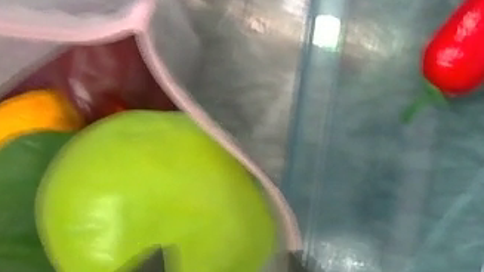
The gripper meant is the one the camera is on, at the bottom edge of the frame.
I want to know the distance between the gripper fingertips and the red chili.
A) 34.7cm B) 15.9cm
B)
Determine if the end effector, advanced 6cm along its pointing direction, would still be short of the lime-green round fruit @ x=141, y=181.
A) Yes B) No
B)
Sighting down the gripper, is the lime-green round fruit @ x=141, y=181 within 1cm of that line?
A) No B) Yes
A)
